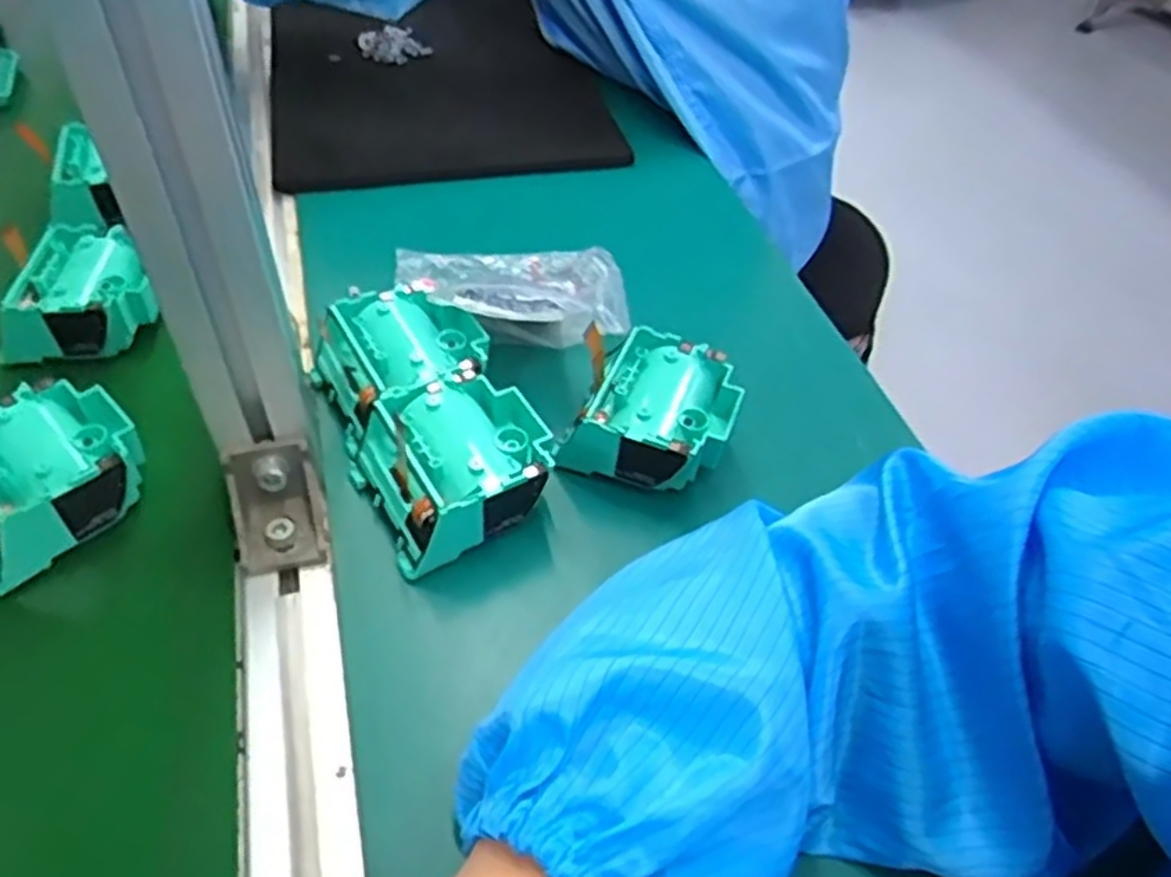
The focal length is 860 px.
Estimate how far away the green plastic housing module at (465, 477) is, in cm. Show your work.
Opposite edges: (373, 502), (538, 414)
Actual size ≈ 8.6 cm
Apparent size = √((538 − 373)² + (502 − 414)²) = 187 px
Distance from the camera = focal length × actual size ÷ apparent size = 860 × 8.6 ÷ 187 = 39.6 cm
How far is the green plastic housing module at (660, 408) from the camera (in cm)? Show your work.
Opposite edges: (703, 344), (628, 485)
Actual size ≈ 7.8 cm
Apparent size = √((703 − 628)² + (485 − 344)²) = 160 px
Distance from the camera = focal length × actual size ÷ apparent size = 860 × 7.8 ÷ 160 = 41.9 cm
